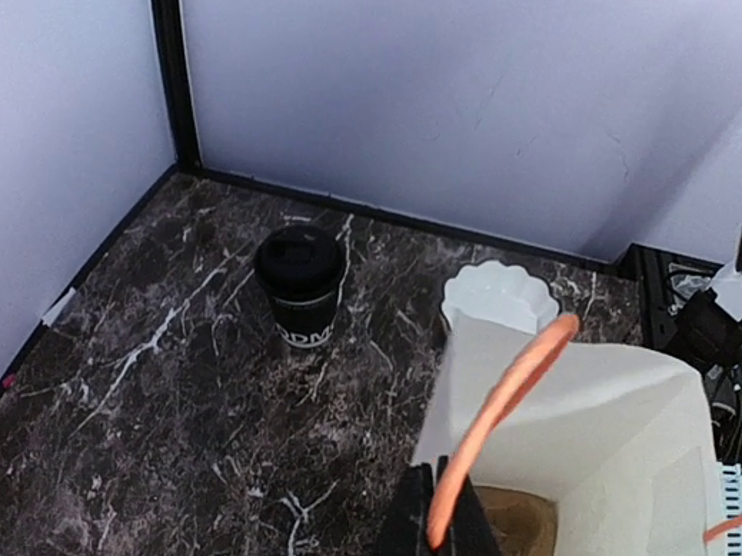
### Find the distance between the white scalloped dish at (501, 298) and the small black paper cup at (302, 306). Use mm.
Around 233 millimeters, point to point.

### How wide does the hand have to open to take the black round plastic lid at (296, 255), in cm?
It's about 8.4 centimeters across.

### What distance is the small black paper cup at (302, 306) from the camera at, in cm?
Maybe 43.9 centimeters.

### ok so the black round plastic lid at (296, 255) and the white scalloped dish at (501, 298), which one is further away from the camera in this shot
The white scalloped dish is farther.

